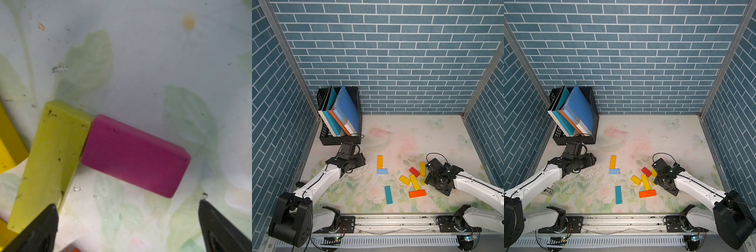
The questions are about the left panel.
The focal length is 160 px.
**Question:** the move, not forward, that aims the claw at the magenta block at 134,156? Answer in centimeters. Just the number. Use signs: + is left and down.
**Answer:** (-0.6, -2.6)

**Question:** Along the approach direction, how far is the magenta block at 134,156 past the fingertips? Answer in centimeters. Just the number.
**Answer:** 1.2

